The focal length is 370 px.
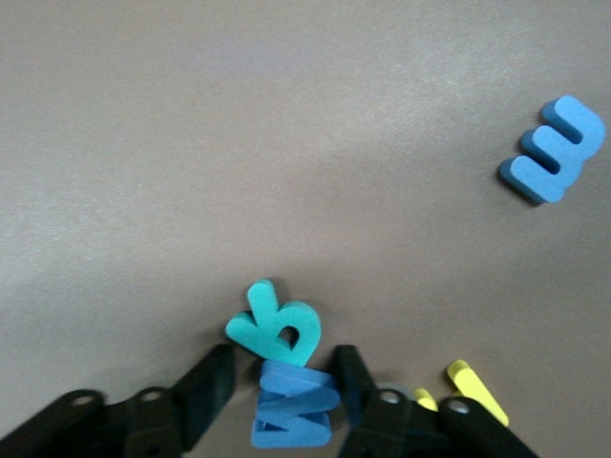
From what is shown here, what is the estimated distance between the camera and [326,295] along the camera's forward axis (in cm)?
15.0

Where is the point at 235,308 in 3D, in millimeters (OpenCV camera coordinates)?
(-29, 31, 149)

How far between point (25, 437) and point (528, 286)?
0.174 metres

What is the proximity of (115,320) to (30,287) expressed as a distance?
36mm

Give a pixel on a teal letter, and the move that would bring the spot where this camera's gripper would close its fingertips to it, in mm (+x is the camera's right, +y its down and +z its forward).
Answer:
[276,326], offset (-2, -26, -23)

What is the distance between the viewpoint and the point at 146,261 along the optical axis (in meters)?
0.146

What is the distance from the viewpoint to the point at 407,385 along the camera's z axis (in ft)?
0.503

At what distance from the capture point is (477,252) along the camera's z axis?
149mm

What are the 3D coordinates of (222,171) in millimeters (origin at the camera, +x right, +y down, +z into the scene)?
(-33, -24, 144)

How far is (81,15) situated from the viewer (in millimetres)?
137

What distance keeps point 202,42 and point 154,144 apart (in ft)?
0.141

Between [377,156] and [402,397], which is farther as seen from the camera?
[377,156]

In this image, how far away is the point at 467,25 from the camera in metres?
0.142

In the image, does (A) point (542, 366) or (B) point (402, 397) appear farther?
(A) point (542, 366)

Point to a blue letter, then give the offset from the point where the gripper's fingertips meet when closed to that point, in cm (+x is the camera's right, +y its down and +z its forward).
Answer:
(294, 412), offset (0.5, 0.7, -2.3)

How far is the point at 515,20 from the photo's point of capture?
0.467 feet

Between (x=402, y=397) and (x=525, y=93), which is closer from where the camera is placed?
(x=402, y=397)

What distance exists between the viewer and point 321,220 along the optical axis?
147mm

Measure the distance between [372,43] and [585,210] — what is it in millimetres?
109
